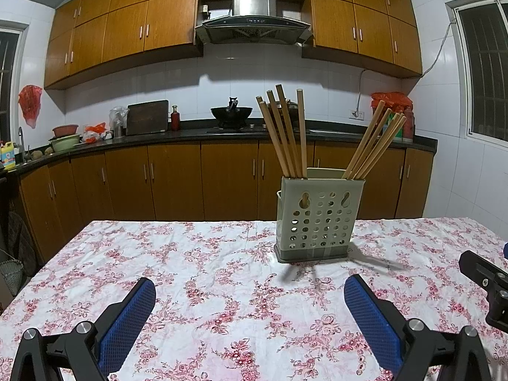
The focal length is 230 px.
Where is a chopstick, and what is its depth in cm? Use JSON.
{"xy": [264, 108], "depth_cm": 24.6}
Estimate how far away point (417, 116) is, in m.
1.635
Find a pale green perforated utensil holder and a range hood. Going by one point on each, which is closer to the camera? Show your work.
Pale green perforated utensil holder: pixel (317, 208), depth ~ 33.8 cm
Range hood: pixel (254, 22), depth ~ 122.0 cm
Compare the depths: 33.8 < 122.0
Closer to the camera: pale green perforated utensil holder
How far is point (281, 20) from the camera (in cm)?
120.3
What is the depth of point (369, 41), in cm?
130.7
